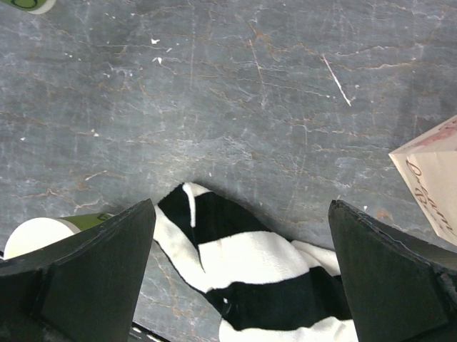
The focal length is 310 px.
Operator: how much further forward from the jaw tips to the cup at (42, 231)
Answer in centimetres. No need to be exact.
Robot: The cup at (42, 231) is 6 cm ahead.
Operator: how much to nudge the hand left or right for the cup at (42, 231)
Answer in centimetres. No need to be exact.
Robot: 20 cm to the left, approximately.
